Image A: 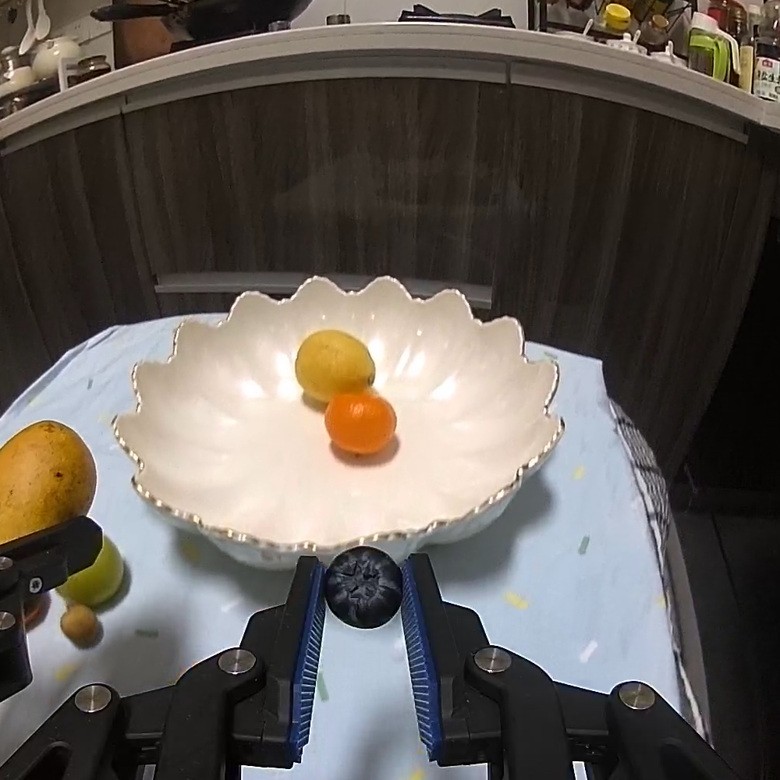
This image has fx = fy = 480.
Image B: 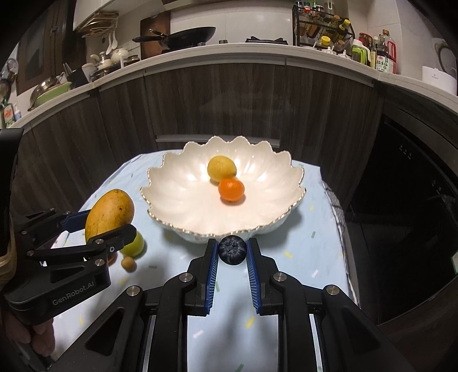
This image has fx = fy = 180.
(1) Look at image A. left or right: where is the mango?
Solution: left
